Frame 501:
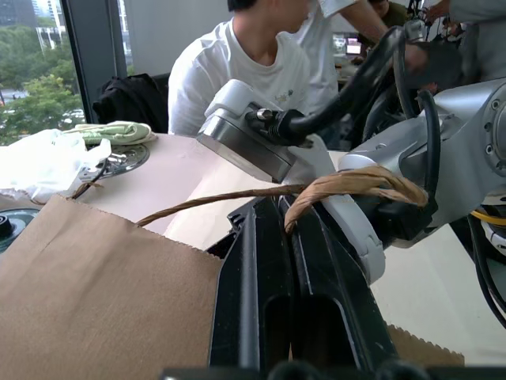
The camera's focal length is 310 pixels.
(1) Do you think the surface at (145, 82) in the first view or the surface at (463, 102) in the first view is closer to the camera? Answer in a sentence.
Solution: Comparing how far the surface at (145, 82) in the first view and the surface at (463, 102) in the first view are from the camera, the nearer is the surface at (463, 102) in the first view.
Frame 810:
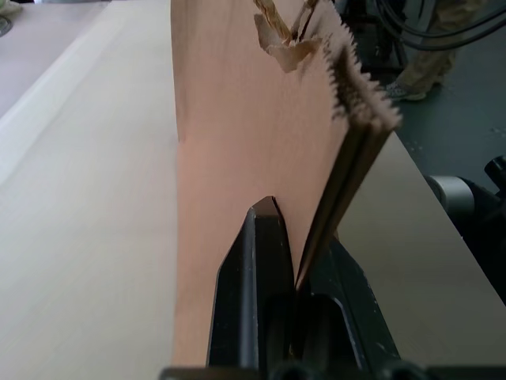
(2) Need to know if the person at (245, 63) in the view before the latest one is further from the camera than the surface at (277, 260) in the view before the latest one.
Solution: yes
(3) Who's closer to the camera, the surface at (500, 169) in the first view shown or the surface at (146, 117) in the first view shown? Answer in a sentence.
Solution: Comparing how far the surface at (500, 169) in the first view shown and the surface at (146, 117) in the first view shown are from the camera, the nearer is the surface at (500, 169) in the first view shown.
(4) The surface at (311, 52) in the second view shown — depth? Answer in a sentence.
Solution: The depth of the surface at (311, 52) in the second view shown is 6.7 cm.
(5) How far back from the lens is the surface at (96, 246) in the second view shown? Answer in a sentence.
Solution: Along the camera's viewing axis, the surface at (96, 246) in the second view shown is 18.7 cm out.
